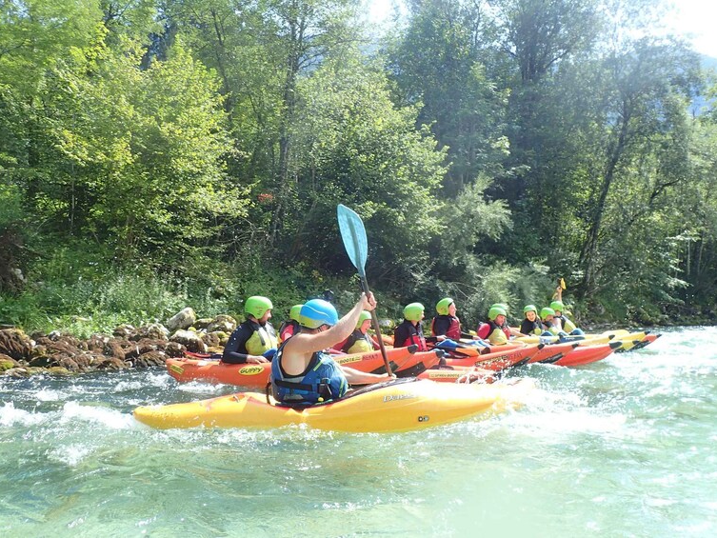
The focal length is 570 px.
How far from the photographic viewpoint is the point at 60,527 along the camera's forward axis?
123 inches

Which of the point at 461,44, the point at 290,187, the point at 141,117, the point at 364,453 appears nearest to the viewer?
the point at 364,453

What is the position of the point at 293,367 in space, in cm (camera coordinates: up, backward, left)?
(-82, -478, 54)

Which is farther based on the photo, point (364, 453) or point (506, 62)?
point (506, 62)

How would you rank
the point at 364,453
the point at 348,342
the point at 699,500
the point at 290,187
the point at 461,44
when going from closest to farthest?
the point at 699,500
the point at 364,453
the point at 348,342
the point at 290,187
the point at 461,44

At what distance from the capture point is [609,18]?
65.7 ft

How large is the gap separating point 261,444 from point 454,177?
14694 millimetres

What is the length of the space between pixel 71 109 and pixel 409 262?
28.3ft

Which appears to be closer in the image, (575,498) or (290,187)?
(575,498)

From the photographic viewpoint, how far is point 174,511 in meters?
3.36

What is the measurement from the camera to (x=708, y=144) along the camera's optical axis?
20.1m

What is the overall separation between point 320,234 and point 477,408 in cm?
1010

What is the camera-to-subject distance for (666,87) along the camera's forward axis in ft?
63.2

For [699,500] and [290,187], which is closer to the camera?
[699,500]

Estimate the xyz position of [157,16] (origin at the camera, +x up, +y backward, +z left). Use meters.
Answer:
(9.01, -20.37, 7.17)

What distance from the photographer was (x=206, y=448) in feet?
14.7

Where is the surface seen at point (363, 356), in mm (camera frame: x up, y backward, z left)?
(-1127, -7352, -62)

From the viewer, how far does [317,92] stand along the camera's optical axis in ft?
47.2

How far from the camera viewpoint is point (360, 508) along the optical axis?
3471 mm

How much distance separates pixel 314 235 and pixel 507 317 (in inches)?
219

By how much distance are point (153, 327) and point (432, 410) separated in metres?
6.85

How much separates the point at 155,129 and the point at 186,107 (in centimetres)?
110

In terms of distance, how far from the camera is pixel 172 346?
378 inches
